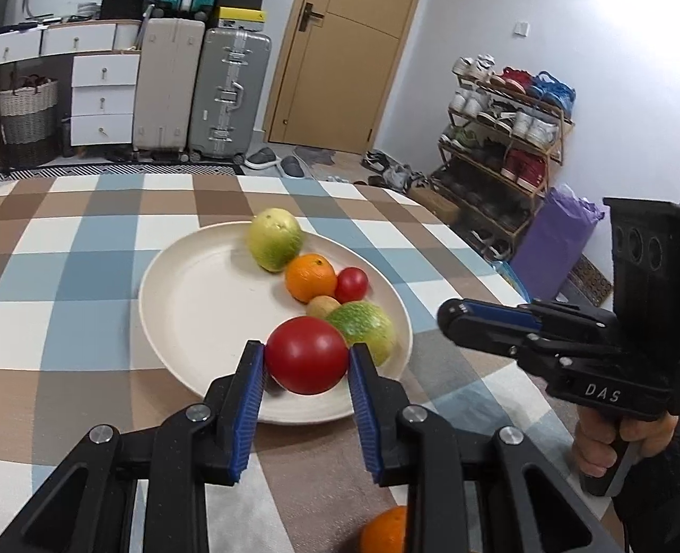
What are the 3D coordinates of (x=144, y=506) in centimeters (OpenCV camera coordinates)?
(-8.9, 11.2, 10.5)

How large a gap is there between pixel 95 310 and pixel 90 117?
1.592m

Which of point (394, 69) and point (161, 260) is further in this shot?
point (394, 69)

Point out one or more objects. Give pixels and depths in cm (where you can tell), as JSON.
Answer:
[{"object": "cream plate", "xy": [188, 300], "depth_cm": 22.3}, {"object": "loose orange", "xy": [382, 544]}, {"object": "checked tablecloth", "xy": [50, 273], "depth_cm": 19.0}, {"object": "red tomato", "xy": [307, 362], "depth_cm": 11.0}]

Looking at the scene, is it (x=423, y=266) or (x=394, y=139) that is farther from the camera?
(x=394, y=139)

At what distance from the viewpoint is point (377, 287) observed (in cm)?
28.4

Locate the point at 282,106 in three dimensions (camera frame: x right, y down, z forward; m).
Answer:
(-0.376, -1.180, 2.029)

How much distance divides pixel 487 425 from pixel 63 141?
1.986m

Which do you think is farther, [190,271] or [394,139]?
[394,139]

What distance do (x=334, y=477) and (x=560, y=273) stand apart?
4.730ft

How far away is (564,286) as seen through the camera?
1275 mm

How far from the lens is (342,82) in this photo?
208.6 cm

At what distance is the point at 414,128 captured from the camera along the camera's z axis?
2190 millimetres

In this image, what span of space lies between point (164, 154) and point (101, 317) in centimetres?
161.4

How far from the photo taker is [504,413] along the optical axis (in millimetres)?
233

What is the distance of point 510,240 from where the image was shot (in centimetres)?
141.7

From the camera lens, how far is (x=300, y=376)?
0.110 metres

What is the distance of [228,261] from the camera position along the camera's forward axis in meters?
0.271
